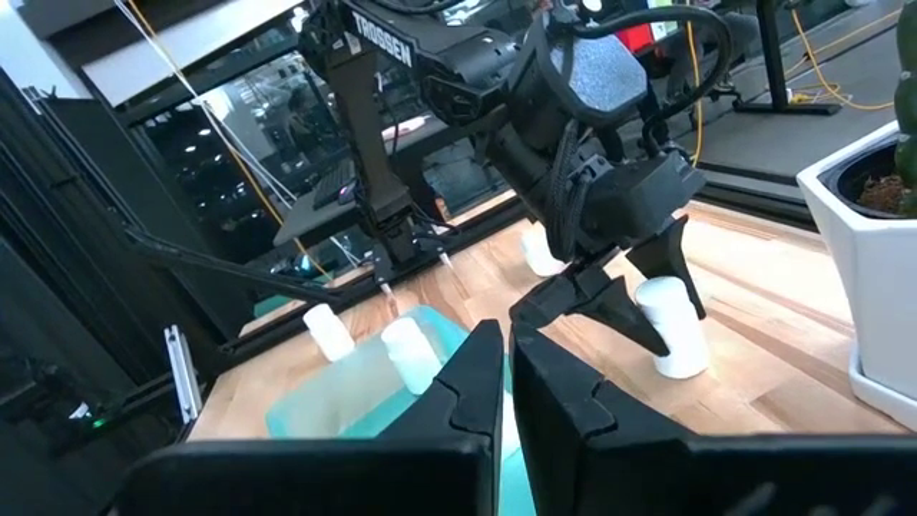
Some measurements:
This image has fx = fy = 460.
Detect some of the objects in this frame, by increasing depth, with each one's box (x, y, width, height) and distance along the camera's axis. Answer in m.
white plant pot: [797, 122, 120, 308]; 0.206 m
teal translucent tray: [267, 305, 267, 211]; 0.483 m

